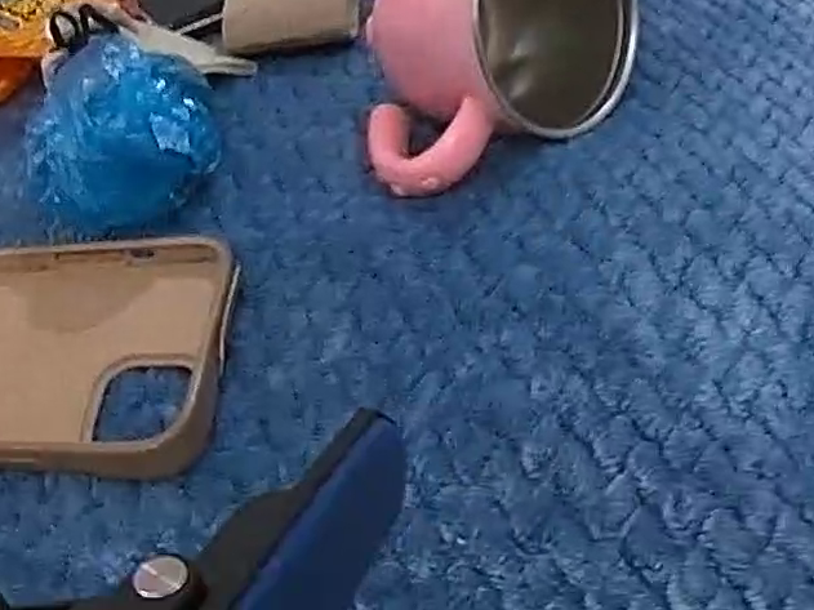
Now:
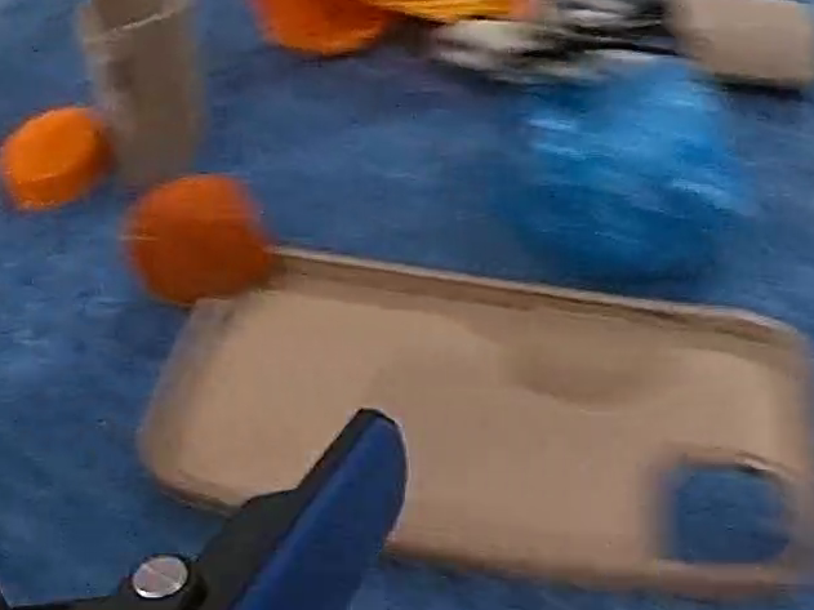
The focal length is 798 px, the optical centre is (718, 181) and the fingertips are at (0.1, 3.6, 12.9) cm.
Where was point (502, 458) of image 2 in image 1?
[11, 384]
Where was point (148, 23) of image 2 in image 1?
out of view
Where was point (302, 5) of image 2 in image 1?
out of view
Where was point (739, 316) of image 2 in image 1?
[188, 241]
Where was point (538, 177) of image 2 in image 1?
[36, 156]
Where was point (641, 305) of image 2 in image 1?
[119, 245]
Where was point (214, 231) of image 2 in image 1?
out of view
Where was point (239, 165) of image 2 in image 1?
out of view
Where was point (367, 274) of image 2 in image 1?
out of view
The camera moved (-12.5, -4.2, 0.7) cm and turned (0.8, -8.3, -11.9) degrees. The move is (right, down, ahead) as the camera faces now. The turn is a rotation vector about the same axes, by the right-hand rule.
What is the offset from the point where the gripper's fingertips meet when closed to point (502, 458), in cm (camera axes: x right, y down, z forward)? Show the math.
In image 1: (11, 384)
Lens distortion: too large to triangulate
Estimated depth ≈ 16.0 cm
Right of the camera ≈ -4.6 cm
Down from the camera ≈ 6.0 cm
Offset = (right, down, depth) - fingertips = (-4.6, 6.0, 16.0) - (0.1, 3.6, 12.9) = (-4.7, 2.4, 3.1) cm
Would closing now pinch that exact spot? no
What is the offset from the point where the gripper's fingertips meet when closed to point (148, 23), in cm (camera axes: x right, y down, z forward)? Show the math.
In image 1: out of view, so can't triangulate
Estimated depth ≈ 18.2 cm
Right of the camera ≈ -16.3 cm
Down from the camera ≈ -4.5 cm
Offset = (right, down, depth) - fingertips = (-16.3, -4.5, 18.2) - (0.1, 3.6, 12.9) = (-16.4, -8.1, 5.3) cm
Would closing now pinch that exact spot? no
